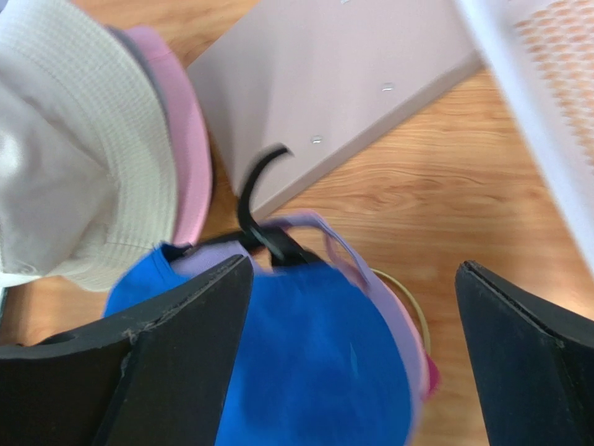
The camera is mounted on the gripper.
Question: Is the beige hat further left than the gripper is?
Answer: yes

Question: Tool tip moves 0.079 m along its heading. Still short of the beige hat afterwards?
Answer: yes

